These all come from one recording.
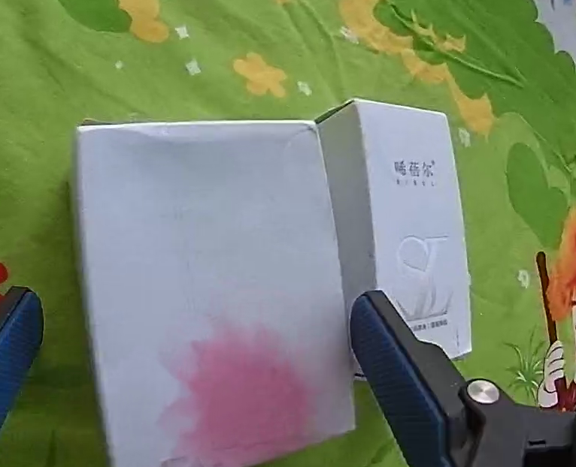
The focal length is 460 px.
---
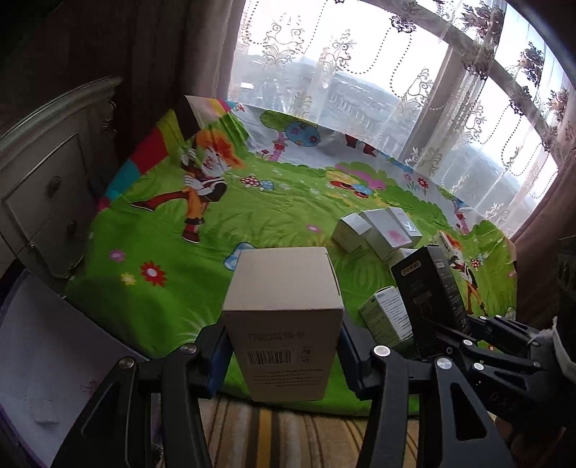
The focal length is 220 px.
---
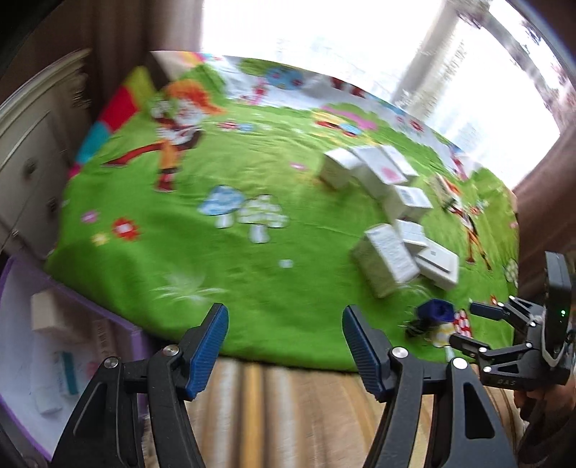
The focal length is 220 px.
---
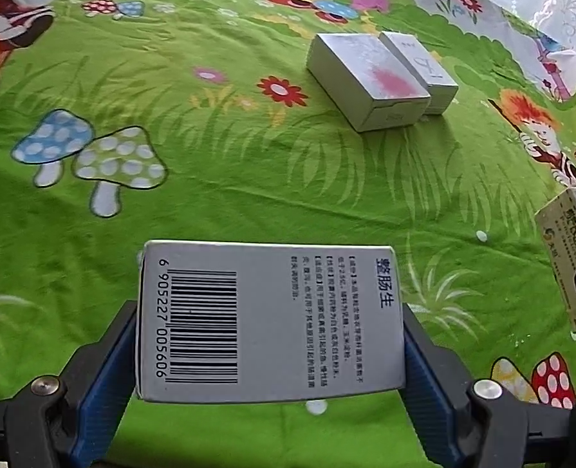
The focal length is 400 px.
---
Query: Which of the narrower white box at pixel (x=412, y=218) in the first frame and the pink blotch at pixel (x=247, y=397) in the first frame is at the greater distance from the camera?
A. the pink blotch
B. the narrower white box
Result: B.
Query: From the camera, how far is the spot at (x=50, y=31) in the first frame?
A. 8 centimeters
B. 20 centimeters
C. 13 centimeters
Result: C.
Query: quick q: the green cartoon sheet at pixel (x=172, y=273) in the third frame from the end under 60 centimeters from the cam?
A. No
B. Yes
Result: B.
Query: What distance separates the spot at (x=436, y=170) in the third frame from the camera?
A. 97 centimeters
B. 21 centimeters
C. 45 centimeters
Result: C.
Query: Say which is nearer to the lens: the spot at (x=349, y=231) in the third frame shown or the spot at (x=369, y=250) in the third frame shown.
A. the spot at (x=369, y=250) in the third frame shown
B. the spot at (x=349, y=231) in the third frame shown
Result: A.
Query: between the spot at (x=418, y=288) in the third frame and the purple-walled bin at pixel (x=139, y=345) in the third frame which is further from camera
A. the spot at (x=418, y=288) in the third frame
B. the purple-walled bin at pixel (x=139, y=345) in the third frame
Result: A.
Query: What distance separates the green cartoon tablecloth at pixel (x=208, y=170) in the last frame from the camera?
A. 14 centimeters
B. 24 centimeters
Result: B.
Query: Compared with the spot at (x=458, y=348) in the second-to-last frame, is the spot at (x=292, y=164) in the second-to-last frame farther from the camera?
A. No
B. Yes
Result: B.
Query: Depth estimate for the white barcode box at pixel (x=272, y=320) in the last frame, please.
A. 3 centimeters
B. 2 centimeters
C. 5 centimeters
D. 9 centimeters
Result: D.
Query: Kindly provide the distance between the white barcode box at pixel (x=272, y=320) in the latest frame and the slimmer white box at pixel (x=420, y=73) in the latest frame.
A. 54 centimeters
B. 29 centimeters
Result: B.
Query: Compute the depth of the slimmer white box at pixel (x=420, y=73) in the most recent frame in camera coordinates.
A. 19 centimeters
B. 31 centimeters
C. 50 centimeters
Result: B.
